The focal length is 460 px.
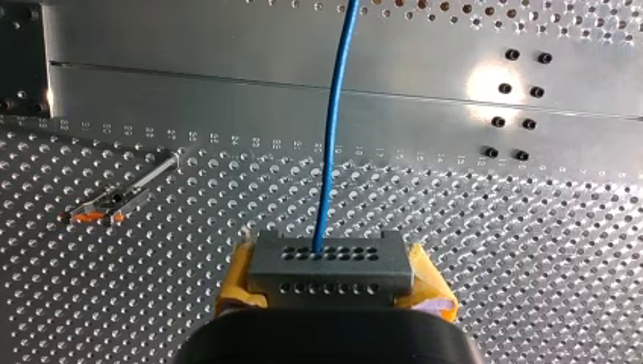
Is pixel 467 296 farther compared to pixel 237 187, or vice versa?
pixel 467 296

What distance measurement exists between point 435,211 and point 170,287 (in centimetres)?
28.9

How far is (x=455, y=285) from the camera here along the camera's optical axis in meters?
0.486

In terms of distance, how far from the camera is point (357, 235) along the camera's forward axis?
18.46 inches

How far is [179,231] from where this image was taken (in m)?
0.464

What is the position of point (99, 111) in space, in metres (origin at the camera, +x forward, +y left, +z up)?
(0.427, 0.209, 0.078)

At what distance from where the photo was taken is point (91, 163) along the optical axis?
442 millimetres

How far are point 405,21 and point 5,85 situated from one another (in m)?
0.366

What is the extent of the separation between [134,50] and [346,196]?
0.777 ft

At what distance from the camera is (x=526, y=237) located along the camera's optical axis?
0.470 metres

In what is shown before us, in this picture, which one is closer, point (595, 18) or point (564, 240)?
point (595, 18)

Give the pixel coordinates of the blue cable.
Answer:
(334, 137)

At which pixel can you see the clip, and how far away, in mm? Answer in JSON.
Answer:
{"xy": [106, 205], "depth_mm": 308}

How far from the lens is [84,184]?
1.471 feet

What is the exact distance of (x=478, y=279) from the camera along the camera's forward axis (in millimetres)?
487

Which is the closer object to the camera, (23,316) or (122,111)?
(122,111)

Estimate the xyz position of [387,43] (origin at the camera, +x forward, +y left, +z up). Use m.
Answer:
(0.411, -0.058, 0.136)

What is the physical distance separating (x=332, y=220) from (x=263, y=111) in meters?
0.128

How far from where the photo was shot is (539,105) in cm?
42.9

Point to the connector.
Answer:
(329,263)
